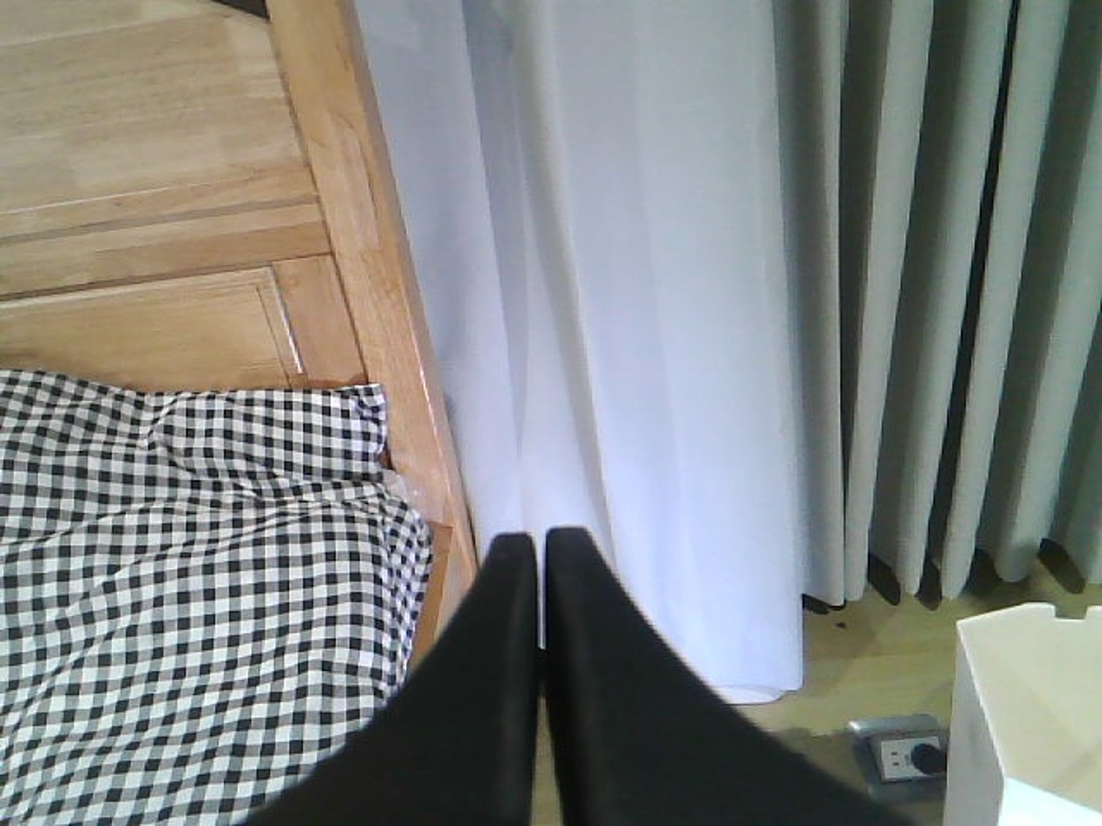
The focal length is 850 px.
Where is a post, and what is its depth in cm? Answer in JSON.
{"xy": [372, 258], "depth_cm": 84.2}
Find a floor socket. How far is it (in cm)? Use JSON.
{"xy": [896, 752], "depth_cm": 109.8}
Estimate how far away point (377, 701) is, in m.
0.67
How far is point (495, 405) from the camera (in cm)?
102.9
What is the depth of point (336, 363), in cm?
91.4
